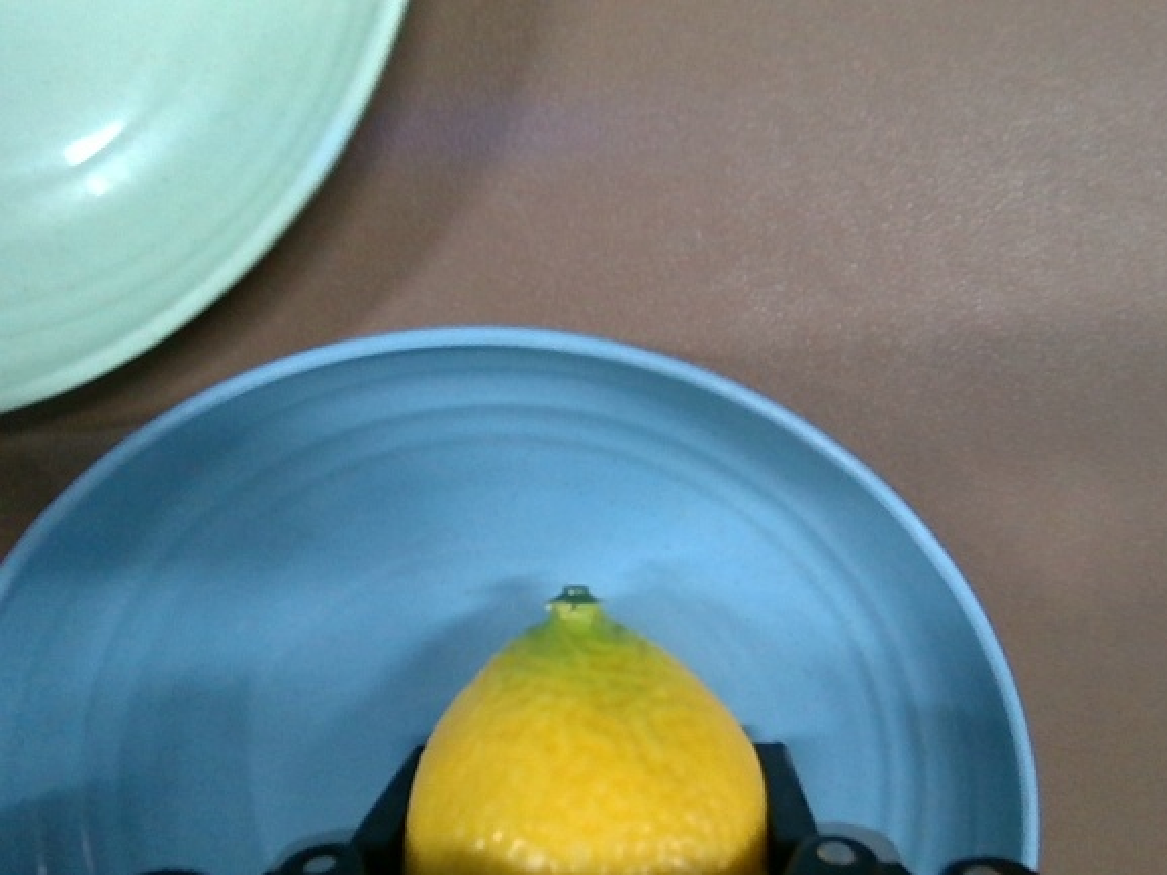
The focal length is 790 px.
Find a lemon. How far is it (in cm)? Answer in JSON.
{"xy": [583, 799], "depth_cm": 10.6}
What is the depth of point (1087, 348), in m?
0.151
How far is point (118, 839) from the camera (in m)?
0.150
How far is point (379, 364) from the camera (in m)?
0.131
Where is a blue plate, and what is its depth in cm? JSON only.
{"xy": [810, 546], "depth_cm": 14.8}
